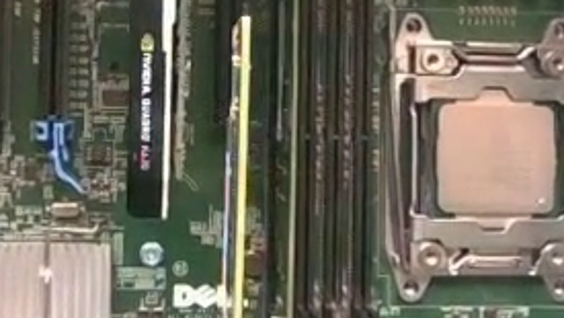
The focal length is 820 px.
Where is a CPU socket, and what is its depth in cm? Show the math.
Position in the image: (480, 138)
Edges: (484, 42), (484, 275)
Span in the image = 275 − 42 = 233 px
True span ≈ 8.4 cm
Distance from the camera = focal length × true span / span in the image = 820 × 8.4 / 233 = 29.6 cm
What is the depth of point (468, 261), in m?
0.29
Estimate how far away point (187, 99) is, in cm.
29.1
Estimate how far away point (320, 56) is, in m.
0.29
